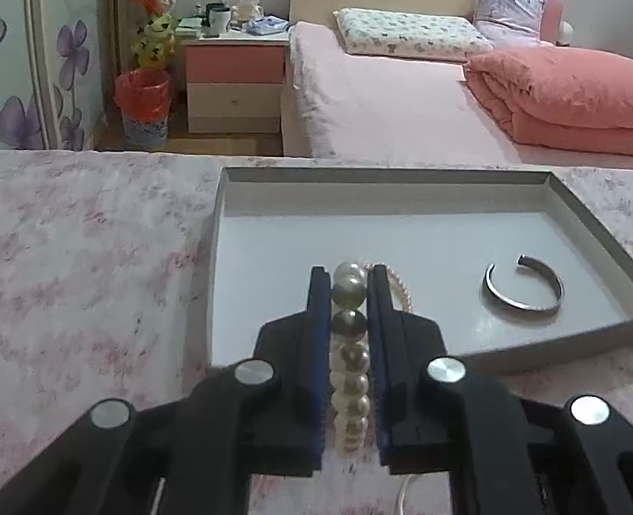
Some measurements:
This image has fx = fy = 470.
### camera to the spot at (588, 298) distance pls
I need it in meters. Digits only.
0.336

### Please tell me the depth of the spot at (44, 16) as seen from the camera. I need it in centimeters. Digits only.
119.4

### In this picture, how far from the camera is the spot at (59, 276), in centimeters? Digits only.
31.6

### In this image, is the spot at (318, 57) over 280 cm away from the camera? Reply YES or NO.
NO

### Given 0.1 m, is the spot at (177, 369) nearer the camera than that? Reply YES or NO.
NO

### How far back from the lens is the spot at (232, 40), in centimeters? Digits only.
178.2

